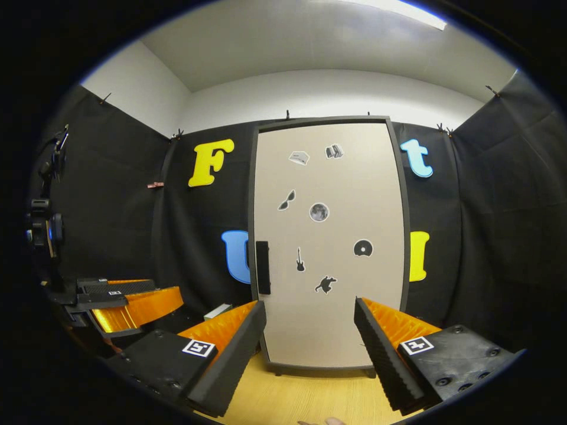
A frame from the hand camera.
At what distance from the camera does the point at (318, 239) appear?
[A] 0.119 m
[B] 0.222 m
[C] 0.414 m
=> C
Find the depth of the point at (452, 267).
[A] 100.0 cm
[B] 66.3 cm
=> B
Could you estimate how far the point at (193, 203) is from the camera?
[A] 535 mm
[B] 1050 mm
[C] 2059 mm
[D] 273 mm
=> B
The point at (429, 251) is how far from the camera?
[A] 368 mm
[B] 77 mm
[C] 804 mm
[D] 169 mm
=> C
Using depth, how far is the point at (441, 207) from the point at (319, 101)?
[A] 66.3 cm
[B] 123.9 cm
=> B
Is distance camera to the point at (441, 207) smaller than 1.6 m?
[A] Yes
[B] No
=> A
